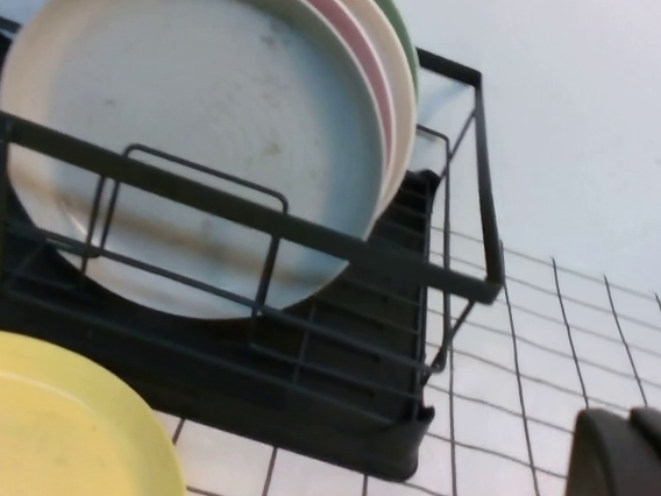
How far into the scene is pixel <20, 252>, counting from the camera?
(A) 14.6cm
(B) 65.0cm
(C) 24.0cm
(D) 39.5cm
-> D
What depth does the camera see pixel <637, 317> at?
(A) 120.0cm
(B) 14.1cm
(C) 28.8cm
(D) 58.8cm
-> D
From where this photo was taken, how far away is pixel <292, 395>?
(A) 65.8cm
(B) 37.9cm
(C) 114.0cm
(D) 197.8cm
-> B
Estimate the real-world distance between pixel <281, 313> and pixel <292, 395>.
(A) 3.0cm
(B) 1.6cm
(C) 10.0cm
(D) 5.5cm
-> D
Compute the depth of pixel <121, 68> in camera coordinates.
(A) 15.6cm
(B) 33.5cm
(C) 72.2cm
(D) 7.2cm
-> B
